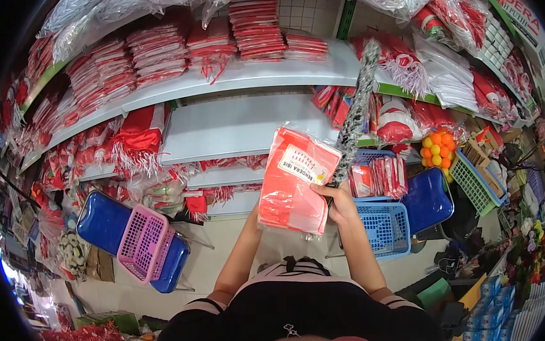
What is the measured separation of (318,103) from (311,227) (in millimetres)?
690

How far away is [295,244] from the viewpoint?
4.501ft

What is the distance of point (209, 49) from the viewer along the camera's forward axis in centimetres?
49.1

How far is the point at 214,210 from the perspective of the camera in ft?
4.676

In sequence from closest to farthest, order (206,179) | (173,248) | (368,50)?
(368,50) < (173,248) < (206,179)

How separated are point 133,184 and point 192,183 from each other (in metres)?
0.465

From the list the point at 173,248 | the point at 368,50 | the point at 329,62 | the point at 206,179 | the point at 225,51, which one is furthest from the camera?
the point at 206,179

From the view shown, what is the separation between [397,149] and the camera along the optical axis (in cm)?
104.1

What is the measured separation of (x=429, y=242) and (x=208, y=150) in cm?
186.0

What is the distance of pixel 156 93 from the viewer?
0.509 metres

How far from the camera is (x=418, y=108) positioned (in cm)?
79.4

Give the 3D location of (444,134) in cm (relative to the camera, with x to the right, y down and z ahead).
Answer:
(92.3, -20.1, 71.6)

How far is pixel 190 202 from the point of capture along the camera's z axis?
4.368 ft

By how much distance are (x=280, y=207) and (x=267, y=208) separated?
1.05 inches

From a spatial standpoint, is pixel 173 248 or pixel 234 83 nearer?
pixel 234 83

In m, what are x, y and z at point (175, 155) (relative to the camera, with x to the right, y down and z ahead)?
(-0.446, -0.071, 0.799)

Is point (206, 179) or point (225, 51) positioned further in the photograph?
point (206, 179)

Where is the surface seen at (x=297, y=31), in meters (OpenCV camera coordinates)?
(0.087, -0.542, 0.605)

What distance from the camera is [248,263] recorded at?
423 mm

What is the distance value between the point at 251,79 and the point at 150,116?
0.547 meters

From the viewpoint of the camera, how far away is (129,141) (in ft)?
2.260

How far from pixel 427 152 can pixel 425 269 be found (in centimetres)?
114.6

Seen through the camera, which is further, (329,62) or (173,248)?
(173,248)
